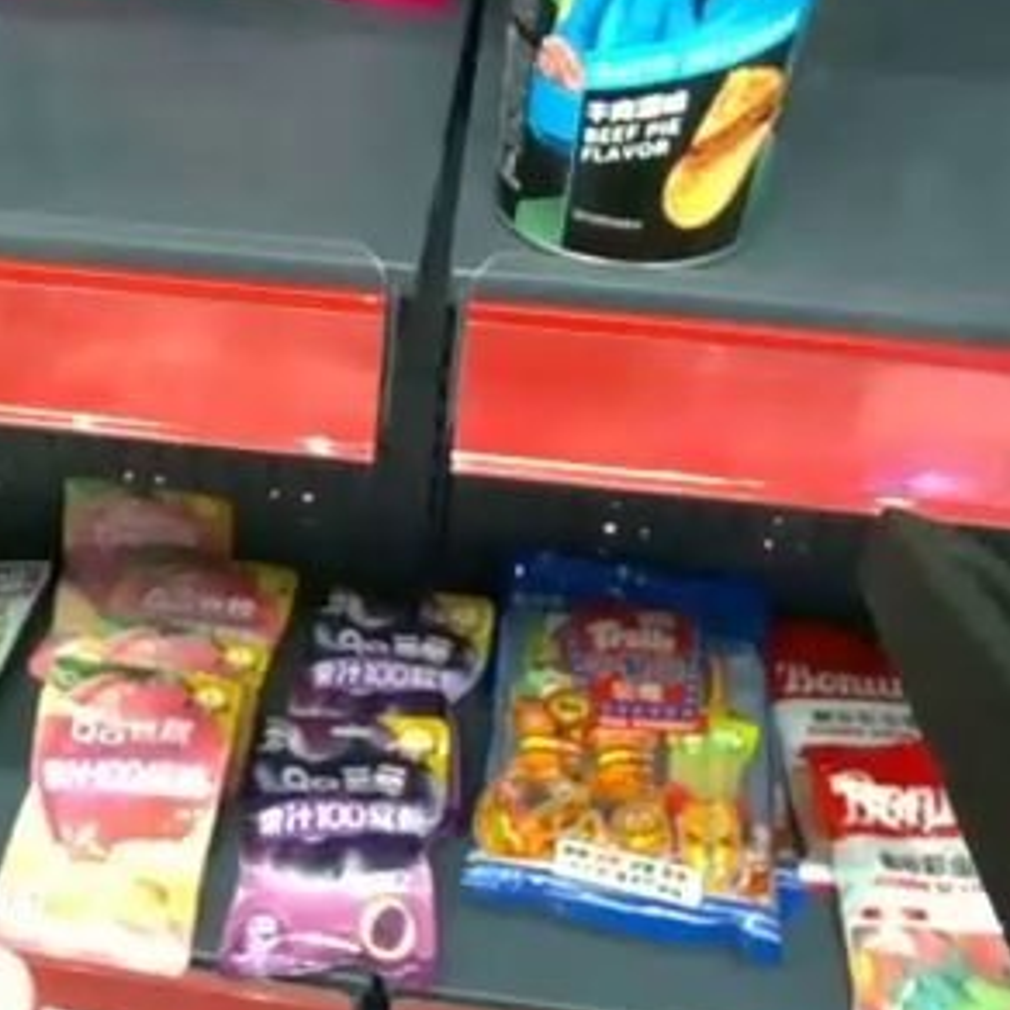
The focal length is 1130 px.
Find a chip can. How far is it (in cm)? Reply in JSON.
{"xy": [652, 36], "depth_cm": 22.7}
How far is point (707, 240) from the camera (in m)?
0.26
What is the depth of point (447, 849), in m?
0.60
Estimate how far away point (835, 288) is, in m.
0.25
